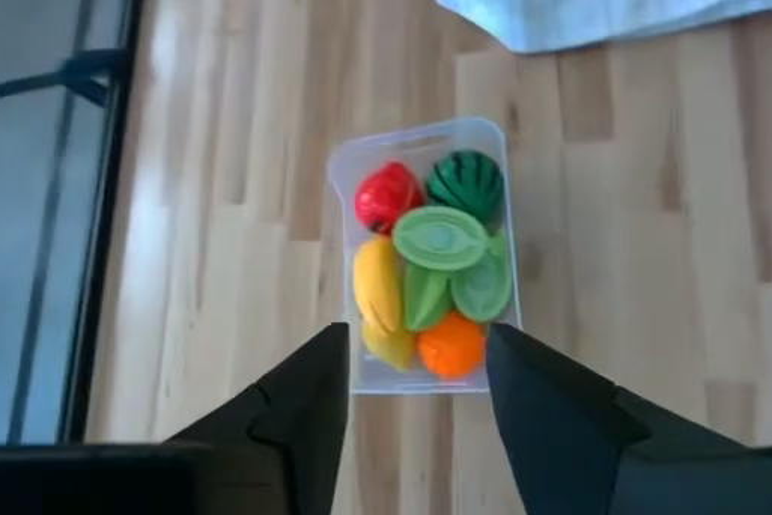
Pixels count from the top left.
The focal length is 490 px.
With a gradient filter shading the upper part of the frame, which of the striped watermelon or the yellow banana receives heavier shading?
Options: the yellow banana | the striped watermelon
the striped watermelon
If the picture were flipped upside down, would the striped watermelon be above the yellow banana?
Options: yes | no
no
